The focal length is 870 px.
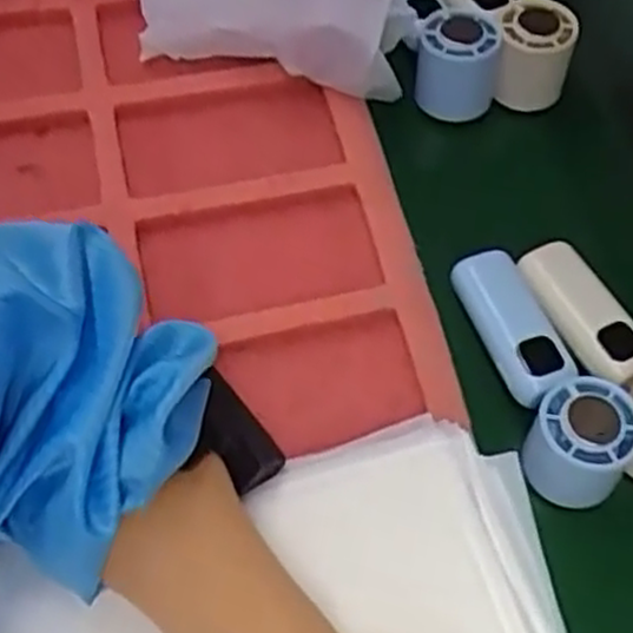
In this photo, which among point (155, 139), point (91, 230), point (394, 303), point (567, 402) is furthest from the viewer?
point (155, 139)

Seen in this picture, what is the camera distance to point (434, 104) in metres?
0.576

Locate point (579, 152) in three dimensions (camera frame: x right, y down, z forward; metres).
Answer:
(0.187, -0.116, 0.607)

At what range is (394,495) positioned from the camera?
437 mm

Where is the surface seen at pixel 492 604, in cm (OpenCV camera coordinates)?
(8.5, 13.8, 41.7)

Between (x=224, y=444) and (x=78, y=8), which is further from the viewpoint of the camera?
(x=78, y=8)

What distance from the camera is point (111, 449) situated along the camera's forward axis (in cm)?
35.5

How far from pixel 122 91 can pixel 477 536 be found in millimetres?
350

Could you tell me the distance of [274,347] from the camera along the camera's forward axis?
499 mm

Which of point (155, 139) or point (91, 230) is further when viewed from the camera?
point (155, 139)

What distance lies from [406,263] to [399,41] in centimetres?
16.0

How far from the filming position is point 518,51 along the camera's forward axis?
0.560 meters

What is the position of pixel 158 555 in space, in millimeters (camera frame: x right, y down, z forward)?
(-69, 104, 380)

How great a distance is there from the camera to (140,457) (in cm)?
35.8

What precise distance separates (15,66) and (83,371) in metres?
0.291

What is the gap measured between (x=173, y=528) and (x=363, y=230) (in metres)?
0.220

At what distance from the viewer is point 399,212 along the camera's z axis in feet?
1.735

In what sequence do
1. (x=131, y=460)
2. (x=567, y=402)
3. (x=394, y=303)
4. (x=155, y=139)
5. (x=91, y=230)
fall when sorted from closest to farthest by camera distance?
(x=131, y=460)
(x=91, y=230)
(x=567, y=402)
(x=394, y=303)
(x=155, y=139)

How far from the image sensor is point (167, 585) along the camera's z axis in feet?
1.238

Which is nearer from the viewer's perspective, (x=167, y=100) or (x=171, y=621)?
(x=171, y=621)

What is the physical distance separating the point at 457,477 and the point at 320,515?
0.243ft

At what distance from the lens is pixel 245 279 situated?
51.6 cm

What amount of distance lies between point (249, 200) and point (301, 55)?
0.328ft
